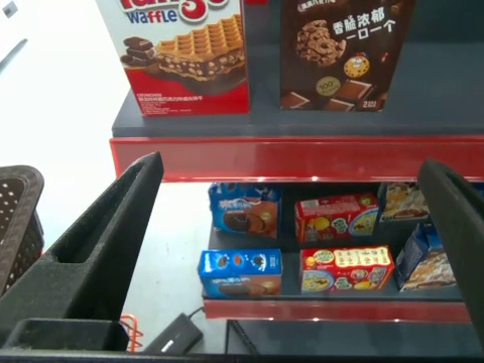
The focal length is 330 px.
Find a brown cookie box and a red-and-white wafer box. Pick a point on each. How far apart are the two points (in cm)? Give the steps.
Brown cookie box: at (346, 55), depth ≈ 25.3 cm
Red-and-white wafer box: at (184, 55), depth ≈ 25.9 cm
Gap in the image plane ≈ 12.7 cm
Depth gap = 25.9 - 25.3 = 0.6 cm
Straight-line distance = sqrt(gap in the image plane^2 + depth gap^2) = sqrt(12.7^2 + 0.6^2) = 12.7 cm
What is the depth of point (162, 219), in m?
1.402
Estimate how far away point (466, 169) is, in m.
0.281
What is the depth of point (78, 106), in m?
1.933
